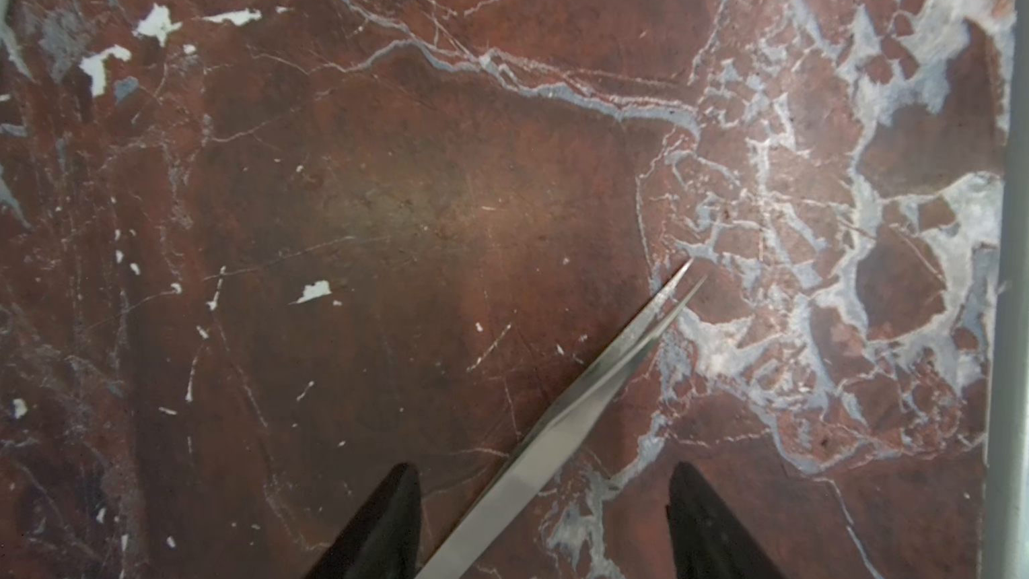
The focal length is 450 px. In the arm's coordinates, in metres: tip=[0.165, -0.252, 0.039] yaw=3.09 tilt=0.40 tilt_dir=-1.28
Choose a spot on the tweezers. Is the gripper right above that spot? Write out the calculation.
Tweezers: at (573, 409)
Where the gripper would land: (558, 415)
Error right in the image: about 0.004 m
Error up in the image: about 0.002 m
Image right, in the arm's axes = (cos(yaw), sin(yaw)) = (cos(3.09), sin(3.09)) = (-0.999, 0.052)
Image up, in the arm's axes = (-sin(yaw), cos(yaw)) = (-0.052, -0.999)
Move = error right * image right + error up * image up = 0.004 * (-0.999, 0.052) + 0.002 * (-0.052, -0.999) = (-0.004, -0.002) m
New position = tip + move = (0.165, -0.252) + (-0.004, -0.002) = (0.161, -0.254) m
Distance to move = sqrt((-0.004)^2 + (-0.002)^2) = 0.004 m
Lined up (within 0.02 m)? 0.004 < 0.02, so yes
